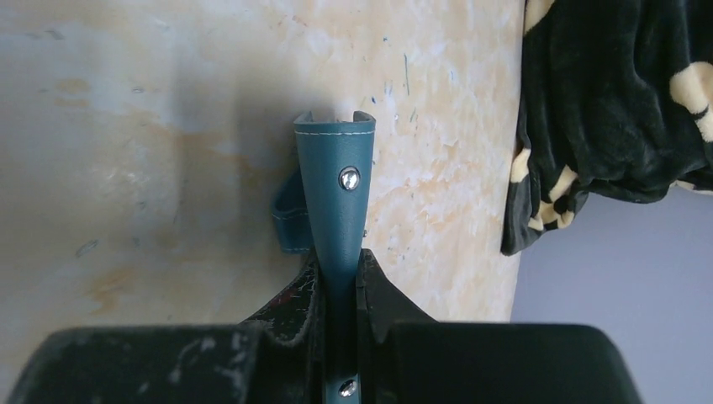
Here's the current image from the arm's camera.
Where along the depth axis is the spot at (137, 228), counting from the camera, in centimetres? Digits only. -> 11.5
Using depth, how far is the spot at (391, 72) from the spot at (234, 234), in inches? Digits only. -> 5.2
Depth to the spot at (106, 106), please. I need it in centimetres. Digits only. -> 10.4
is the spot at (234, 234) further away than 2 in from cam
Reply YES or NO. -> YES
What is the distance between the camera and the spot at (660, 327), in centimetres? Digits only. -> 48.3
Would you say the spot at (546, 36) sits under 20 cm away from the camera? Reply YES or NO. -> NO
